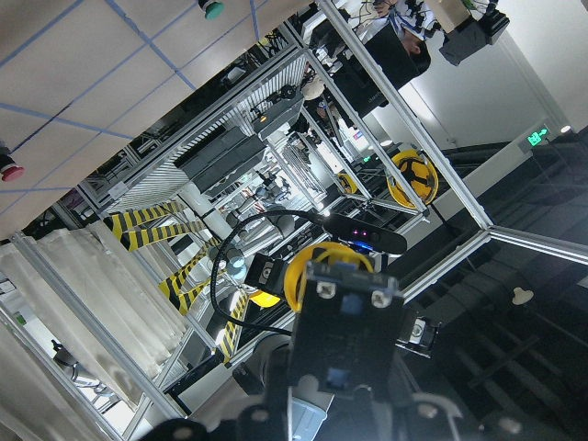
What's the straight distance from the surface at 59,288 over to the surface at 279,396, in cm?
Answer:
Roughly 138.5 centimeters
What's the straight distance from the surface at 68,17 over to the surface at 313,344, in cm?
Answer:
Roughly 66.5 centimeters
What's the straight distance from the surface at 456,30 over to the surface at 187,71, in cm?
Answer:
Roughly 140.4 centimeters
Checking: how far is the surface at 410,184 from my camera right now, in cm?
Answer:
Roughly 193.8 centimeters
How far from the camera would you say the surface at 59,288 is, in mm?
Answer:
Roughly 1300 millimeters
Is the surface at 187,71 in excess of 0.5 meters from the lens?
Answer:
Yes
